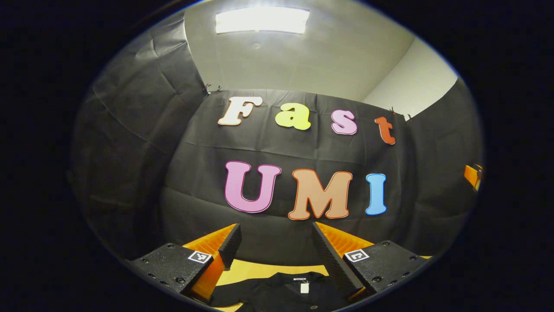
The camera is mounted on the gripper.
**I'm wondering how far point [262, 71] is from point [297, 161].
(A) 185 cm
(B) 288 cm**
(A)

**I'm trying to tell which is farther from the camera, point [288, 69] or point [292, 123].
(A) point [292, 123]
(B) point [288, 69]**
(B)

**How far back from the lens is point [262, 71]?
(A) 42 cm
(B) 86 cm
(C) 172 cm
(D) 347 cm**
(C)

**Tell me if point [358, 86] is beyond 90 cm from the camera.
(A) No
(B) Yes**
(B)

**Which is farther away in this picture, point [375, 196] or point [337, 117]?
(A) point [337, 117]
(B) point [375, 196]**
(A)

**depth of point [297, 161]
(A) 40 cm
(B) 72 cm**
(B)

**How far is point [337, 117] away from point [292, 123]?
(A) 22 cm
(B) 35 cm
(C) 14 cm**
(B)

